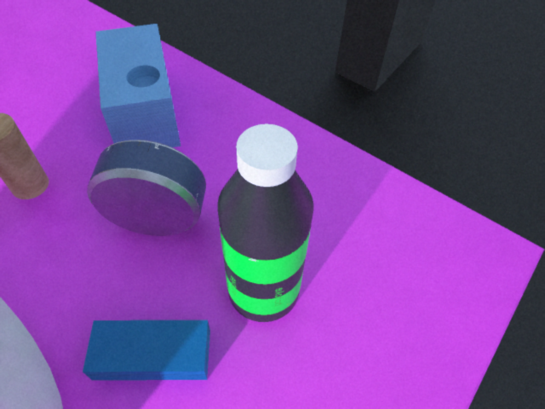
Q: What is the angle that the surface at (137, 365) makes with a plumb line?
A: ~90°
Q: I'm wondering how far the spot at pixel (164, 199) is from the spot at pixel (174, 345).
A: ~0.102 metres
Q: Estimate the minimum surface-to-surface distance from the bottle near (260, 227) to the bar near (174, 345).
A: ~0.024 metres
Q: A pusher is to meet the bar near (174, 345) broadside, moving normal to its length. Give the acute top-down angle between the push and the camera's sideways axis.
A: ~87°
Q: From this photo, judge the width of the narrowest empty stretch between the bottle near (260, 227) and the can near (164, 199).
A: ~0.038 metres
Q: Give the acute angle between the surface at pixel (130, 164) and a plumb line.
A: ~88°
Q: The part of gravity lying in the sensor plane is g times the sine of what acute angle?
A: ~35°
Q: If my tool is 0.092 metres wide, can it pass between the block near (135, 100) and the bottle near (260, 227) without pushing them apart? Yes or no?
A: yes
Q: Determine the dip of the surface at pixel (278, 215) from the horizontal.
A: ~66°
